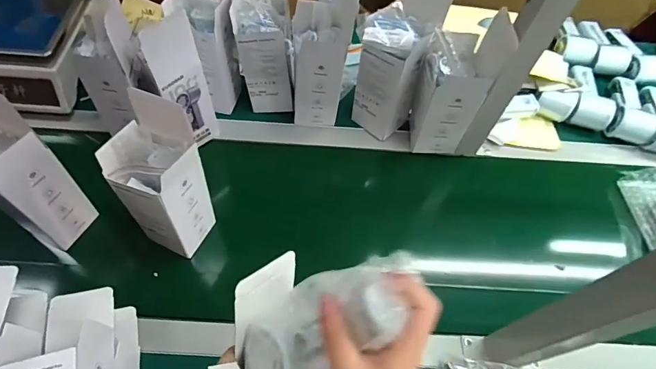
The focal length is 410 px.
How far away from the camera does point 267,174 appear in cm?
84.7

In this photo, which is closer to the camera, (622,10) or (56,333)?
(56,333)

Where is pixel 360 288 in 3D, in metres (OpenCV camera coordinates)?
(0.020, 0.068, 0.266)

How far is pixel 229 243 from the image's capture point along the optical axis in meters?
0.854

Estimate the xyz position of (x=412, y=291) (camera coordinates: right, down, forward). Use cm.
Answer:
(5.3, 6.8, 26.1)

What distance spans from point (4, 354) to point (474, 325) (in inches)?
26.90

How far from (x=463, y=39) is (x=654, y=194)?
405mm

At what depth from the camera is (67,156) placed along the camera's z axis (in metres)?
0.732

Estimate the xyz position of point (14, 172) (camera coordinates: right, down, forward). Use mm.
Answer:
(-348, -13, 431)

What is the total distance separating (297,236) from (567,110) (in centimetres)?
57.3

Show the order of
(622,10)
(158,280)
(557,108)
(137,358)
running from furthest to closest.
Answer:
(622,10), (557,108), (158,280), (137,358)

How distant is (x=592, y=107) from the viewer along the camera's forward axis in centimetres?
74.5

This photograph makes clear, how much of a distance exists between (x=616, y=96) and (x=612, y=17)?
1.735ft

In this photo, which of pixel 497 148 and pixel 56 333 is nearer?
pixel 56 333

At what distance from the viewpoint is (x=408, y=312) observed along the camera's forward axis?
0.836 feet

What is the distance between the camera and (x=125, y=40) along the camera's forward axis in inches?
20.54

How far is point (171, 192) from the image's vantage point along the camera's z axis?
454 millimetres

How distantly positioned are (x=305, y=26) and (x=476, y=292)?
537 millimetres

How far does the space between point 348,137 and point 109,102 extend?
39.4 cm

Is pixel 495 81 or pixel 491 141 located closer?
pixel 495 81

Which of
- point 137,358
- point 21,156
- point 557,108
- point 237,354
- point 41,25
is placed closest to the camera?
point 237,354

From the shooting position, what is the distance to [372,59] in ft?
1.985

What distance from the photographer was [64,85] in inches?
24.94
